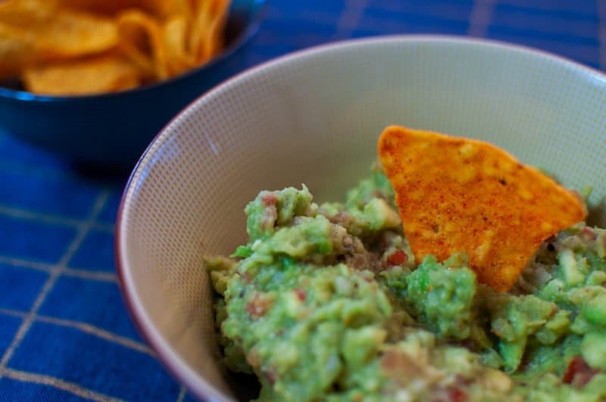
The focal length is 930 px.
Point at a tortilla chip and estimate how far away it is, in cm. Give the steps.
Position in the image: (473, 202)
Opposite edges: (379, 156), (548, 237)
Apparent size = sqrt((548 - 379)^2 + (237 - 156)^2) = 187 px
Actual size: about 4.6 cm
Depth = focal length * actual size / apparent size = 930 * 4.6 / 187 = 22.9 cm
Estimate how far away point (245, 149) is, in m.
0.259
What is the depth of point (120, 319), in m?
0.270
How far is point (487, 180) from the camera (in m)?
0.228
